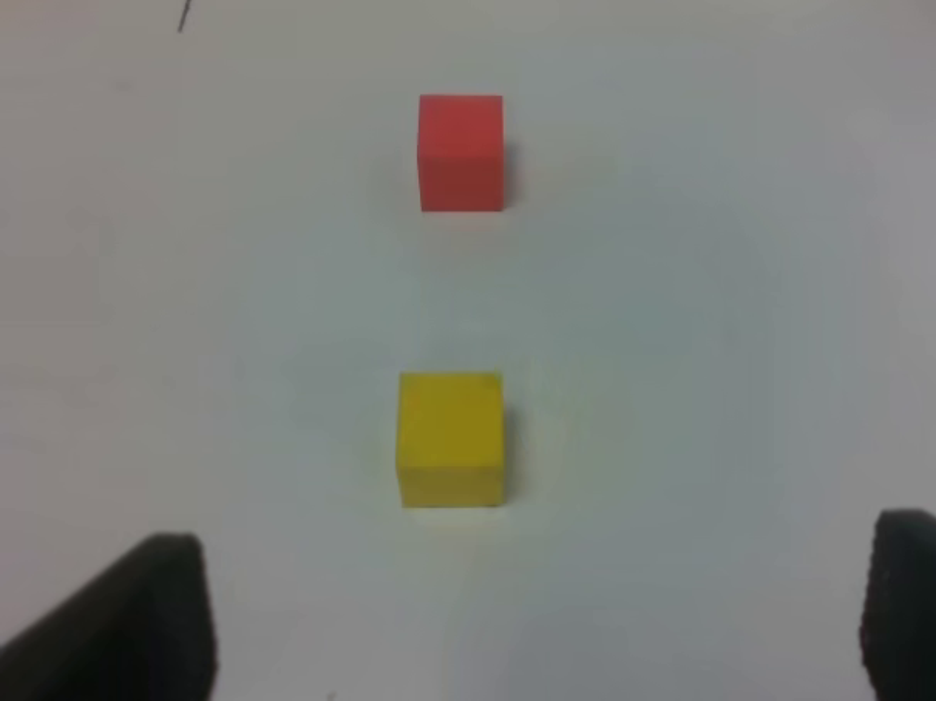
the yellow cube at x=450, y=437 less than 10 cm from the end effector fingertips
Nope
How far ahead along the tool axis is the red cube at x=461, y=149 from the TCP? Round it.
~33 cm
